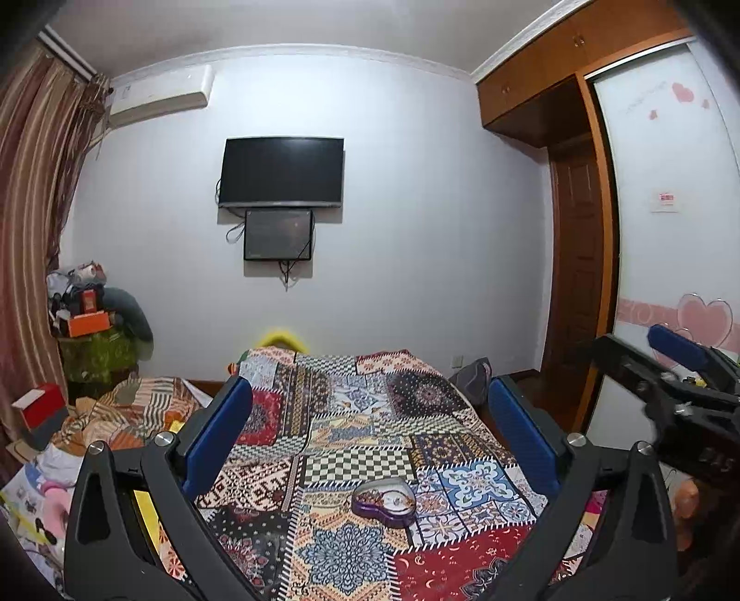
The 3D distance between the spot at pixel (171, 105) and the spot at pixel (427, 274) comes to 2.18 m.
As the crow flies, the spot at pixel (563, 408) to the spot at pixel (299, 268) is 2.11 m.
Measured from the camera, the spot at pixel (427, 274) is 1.85 m away.
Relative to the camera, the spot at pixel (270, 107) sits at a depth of 1.47 m.
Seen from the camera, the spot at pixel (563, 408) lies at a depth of 1.65 m.
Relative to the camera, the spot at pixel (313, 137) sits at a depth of 1.50 m.
